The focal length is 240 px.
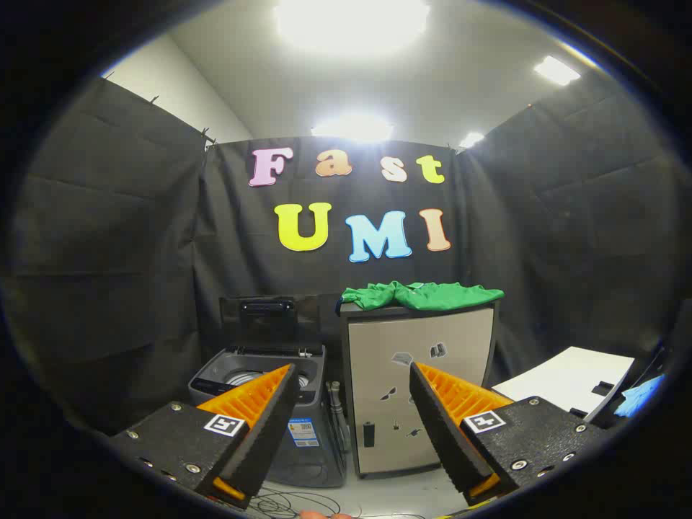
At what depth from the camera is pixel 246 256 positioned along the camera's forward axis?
3.881ft

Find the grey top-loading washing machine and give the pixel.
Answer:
(305, 463)

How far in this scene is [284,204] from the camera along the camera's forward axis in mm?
1295

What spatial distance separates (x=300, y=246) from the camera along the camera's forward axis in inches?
50.09

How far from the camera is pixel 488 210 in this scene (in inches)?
46.98

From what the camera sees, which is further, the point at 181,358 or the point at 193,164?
the point at 193,164

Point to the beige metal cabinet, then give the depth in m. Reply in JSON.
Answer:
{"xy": [419, 347], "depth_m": 0.479}

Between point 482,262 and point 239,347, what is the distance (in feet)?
4.356

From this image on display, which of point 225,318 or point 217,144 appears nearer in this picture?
point 225,318

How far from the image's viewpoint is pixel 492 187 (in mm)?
1155

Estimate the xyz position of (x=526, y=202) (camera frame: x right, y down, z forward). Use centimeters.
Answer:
(90.7, -34.5, 90.9)

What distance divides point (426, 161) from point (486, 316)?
4.519ft

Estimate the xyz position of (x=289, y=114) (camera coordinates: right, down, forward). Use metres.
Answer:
(-0.648, -1.847, 2.103)

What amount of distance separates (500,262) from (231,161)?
1700 mm

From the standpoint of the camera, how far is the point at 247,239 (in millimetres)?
1197

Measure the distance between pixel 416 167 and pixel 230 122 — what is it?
1.832m

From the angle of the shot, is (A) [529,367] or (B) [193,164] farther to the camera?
(B) [193,164]

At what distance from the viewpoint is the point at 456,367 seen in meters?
0.473

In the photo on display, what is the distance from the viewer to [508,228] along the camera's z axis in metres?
1.048

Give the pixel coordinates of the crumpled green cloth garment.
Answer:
(422, 295)
